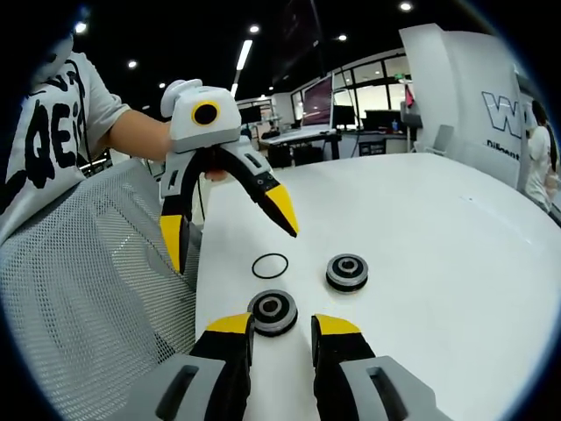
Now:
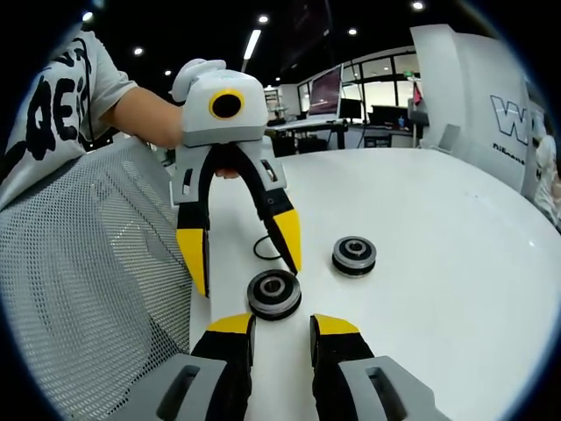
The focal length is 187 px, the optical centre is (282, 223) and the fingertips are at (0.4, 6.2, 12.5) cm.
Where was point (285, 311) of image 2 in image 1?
[282, 329]
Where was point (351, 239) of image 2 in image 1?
[343, 258]
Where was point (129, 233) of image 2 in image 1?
[129, 250]
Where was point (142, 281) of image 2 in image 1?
[145, 295]
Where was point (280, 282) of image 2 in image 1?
[277, 302]
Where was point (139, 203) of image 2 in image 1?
[139, 221]
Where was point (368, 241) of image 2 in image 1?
[360, 258]
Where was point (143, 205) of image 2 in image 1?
[142, 223]
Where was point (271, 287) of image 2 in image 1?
[269, 307]
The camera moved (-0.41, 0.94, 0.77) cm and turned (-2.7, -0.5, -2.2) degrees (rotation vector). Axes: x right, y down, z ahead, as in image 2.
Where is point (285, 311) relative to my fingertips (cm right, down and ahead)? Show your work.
Same point in image 1: (282, 329)
Lens distortion: too large to triangulate
Depth by eye ≈ 12.6 cm
Right of the camera ≈ 0.2 cm
Down from the camera ≈ 6.5 cm
From the fingertips = (right, down, depth) − fingertips = (0.2, 6.5, 12.6) − (0.4, 6.2, 12.5) = (-0.2, 0.3, 0.1) cm
Between the fingers? yes
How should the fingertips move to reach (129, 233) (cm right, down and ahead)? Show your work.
Same point in image 1: (129, 250)
Lens distortion: too large to triangulate
Depth by eye ≈ 14.8 cm
Right of the camera ≈ -16.2 cm
Down from the camera ≈ 1.1 cm
From the fingertips = (right, down, depth) − fingertips = (-16.2, 1.1, 14.8) − (0.4, 6.2, 12.5) = (-16.6, -5.1, 2.3) cm
Between the fingers? no
